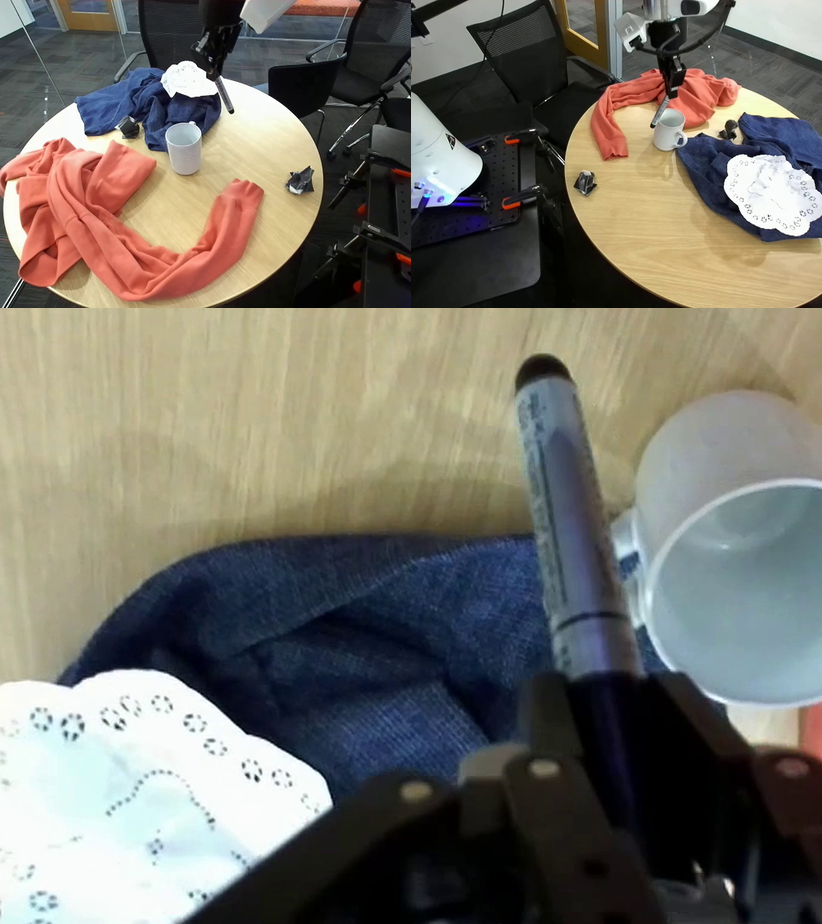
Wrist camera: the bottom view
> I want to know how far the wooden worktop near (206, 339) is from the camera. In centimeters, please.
Approx. 40.9 centimeters
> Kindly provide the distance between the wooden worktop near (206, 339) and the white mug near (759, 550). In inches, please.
Approx. 10.5 inches
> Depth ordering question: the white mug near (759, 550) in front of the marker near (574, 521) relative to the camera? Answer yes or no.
No
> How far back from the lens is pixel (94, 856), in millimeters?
Approx. 440 millimeters
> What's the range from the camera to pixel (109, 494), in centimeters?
Approx. 45.5 centimeters
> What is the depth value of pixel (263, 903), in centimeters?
Approx. 9.8 centimeters
